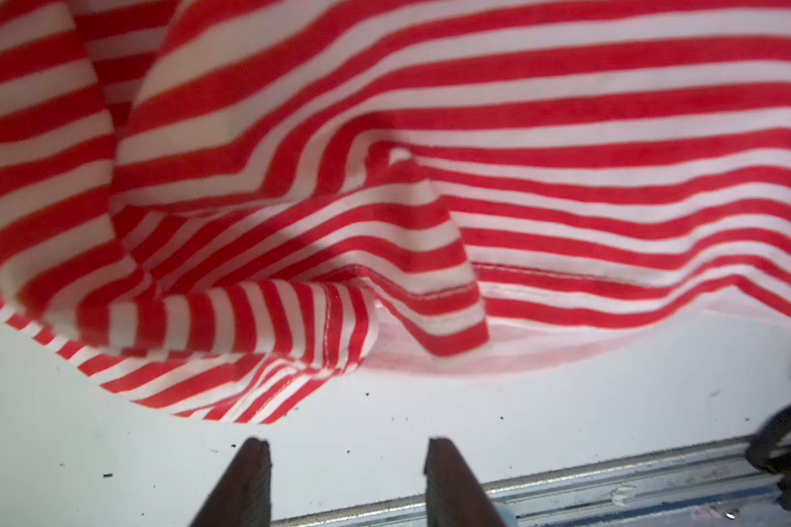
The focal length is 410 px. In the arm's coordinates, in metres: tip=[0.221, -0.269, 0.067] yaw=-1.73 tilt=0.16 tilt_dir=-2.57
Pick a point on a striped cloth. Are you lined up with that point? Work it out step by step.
Striped cloth: pixel (97, 130)
Spot straight below the gripper: (337, 372)
Error right in the image ≈ -0.047 m
Error up in the image ≈ 0.064 m
Image right, in the arm's axes = (cos(yaw), sin(yaw)) = (cos(-1.73), sin(-1.73)) = (-0.159, -0.987)
Image up, in the arm's axes = (-sin(yaw), cos(yaw)) = (0.987, -0.159)
Move = error right × image right + error up × image up = -0.047 × (-0.159, -0.987) + 0.064 × (0.987, -0.159) = (0.071, 0.036) m
Target = tip + move = (0.221, -0.269) + (0.071, 0.036) = (0.292, -0.233) m
Distance to move = √(0.071² + 0.036²) = 0.080 m
Lined up (within 0.02 m)? 0.080 ≥ 0.02, so no
